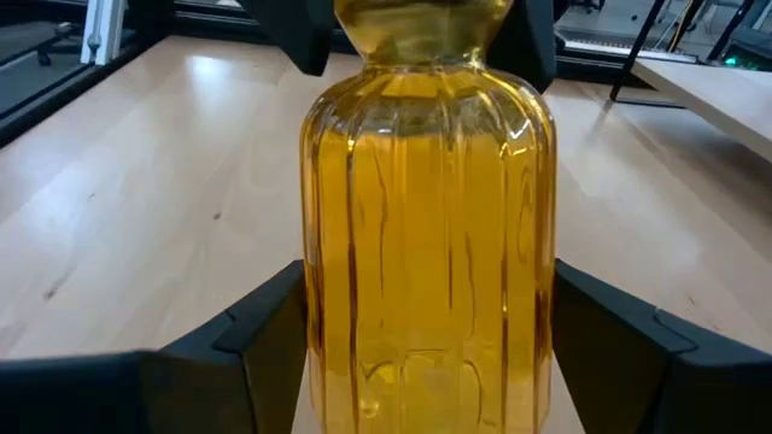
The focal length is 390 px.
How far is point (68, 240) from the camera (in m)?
0.187
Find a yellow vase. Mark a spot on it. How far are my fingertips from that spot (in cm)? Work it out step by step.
Where the fingertips would meet: at (426, 285), depth ≈ 10.9 cm
Yellow vase: at (427, 139), depth ≈ 7.6 cm
Forward = object depth - fingertip depth = 7.6 - 10.9 = -3.3 cm
Right of the fingertips ≈ -0.3 cm
Down from the fingertips ≈ -3.4 cm
Straight-line distance = √(forward² + right² + down²) = √((-3.3)² + (-0.3)² + (-3.4)²) = 4.7 cm
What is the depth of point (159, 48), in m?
0.404
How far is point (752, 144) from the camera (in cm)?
28.6
